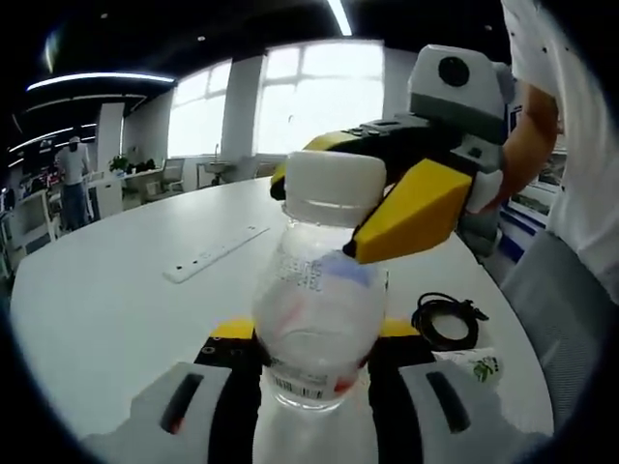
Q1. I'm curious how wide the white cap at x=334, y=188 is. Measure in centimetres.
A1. Just about 3.0 cm.

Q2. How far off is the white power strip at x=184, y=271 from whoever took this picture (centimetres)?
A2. Approximately 28.7 cm.

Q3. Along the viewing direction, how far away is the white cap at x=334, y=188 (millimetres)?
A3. It's roughly 56 mm from the lens.

